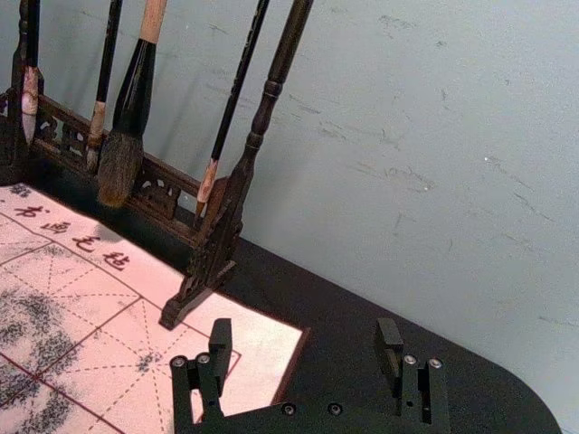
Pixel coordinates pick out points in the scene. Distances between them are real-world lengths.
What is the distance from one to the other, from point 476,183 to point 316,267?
19.9 centimetres

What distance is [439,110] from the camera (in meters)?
0.35

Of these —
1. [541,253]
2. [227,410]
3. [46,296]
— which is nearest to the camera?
[227,410]

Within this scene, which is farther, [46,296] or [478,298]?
[478,298]

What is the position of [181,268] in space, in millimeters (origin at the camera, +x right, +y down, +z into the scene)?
(-106, 52, 357)

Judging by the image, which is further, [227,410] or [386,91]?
[386,91]

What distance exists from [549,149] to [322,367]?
0.29 metres

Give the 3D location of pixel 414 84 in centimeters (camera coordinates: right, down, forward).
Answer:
(12.5, -13.0, 34.7)

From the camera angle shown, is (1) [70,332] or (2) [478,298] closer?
(1) [70,332]

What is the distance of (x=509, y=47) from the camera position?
31.7 cm

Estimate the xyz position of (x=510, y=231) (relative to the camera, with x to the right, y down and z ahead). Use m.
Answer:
(0.230, 0.015, 0.364)

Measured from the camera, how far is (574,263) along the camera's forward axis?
0.36 metres

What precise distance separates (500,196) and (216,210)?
0.28 m

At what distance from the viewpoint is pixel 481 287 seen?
1.279 feet

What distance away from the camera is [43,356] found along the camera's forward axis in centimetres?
23.5

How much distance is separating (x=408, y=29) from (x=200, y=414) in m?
0.37

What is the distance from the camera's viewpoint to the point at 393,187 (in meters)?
0.38

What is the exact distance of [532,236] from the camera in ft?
1.18

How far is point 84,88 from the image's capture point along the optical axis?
0.46 m

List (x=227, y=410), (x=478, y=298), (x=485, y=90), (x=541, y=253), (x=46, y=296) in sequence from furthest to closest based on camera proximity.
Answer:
1. (x=478, y=298)
2. (x=541, y=253)
3. (x=485, y=90)
4. (x=46, y=296)
5. (x=227, y=410)

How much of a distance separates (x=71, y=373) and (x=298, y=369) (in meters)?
0.17

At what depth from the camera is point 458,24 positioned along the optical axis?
32.3 cm

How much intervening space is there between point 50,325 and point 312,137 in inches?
11.53
